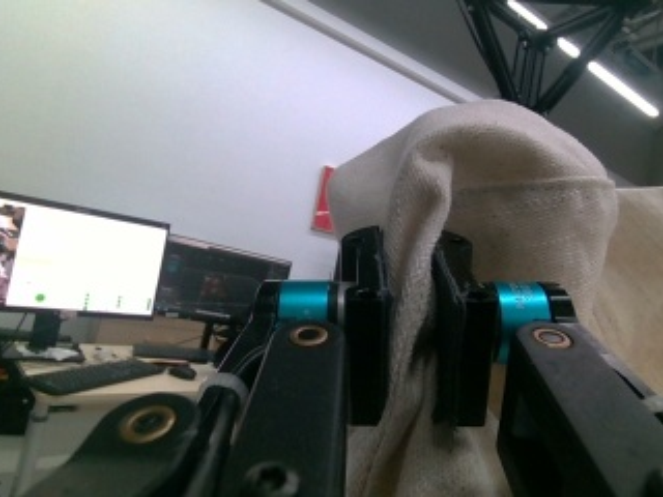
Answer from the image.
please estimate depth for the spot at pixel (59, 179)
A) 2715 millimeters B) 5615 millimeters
A
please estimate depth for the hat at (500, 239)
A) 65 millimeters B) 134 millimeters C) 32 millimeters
B
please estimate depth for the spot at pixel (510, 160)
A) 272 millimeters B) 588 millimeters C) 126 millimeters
C
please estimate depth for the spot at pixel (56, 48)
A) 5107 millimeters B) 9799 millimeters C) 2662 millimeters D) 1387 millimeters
C
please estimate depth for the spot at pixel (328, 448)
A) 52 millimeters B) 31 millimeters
A
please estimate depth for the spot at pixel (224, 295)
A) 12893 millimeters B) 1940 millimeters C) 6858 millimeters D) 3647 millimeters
B
